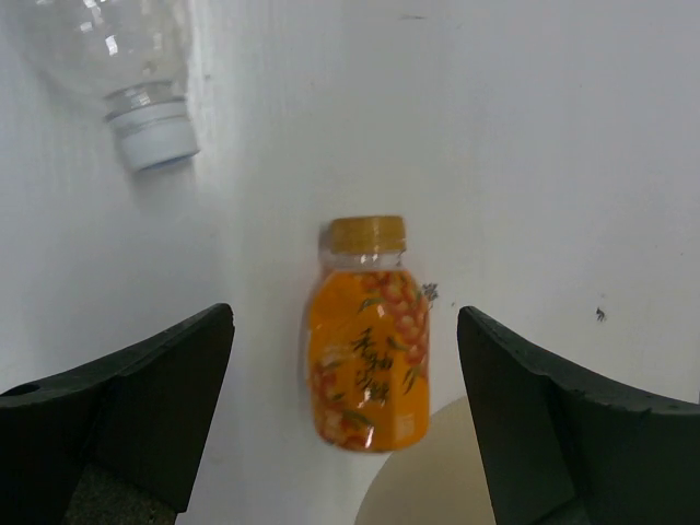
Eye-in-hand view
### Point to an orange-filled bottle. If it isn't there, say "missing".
[369, 356]

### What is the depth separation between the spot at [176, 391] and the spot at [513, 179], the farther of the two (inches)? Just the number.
7.3

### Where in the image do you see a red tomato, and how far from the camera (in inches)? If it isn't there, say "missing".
missing

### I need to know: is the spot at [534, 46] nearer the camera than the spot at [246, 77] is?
No

